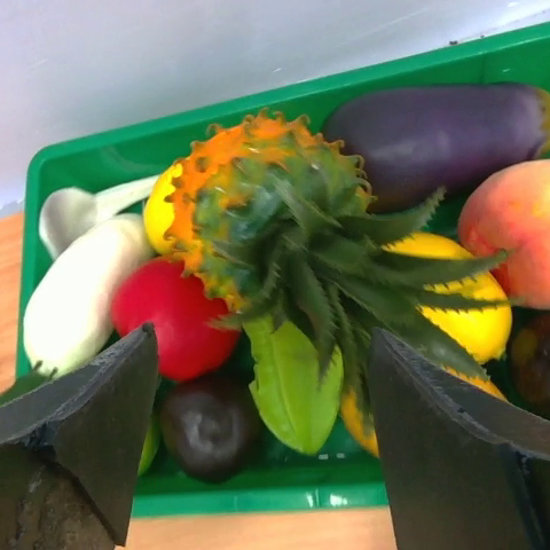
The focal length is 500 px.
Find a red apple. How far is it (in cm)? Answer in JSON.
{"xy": [169, 315], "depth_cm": 26.9}
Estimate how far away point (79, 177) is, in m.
0.363
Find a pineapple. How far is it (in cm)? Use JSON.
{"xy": [277, 219], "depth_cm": 20.2}
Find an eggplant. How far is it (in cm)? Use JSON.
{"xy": [442, 132], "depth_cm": 26.7}
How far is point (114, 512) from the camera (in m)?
0.105
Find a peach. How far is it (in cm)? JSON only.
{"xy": [541, 229], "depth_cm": 23.8}
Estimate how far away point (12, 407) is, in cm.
8.8
